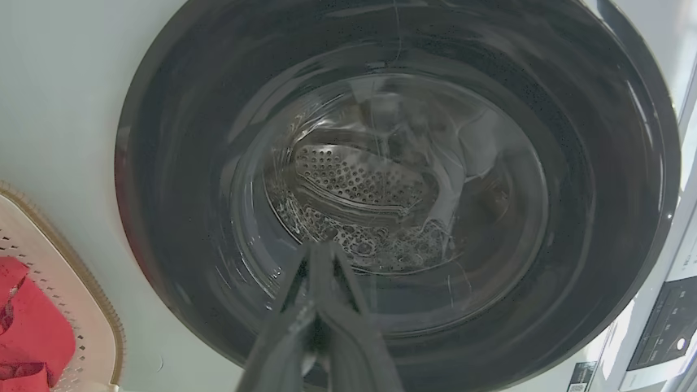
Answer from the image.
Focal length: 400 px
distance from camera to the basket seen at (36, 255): 376 mm
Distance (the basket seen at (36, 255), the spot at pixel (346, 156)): 338 mm
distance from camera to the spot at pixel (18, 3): 305 mm
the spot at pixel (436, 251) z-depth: 432 mm
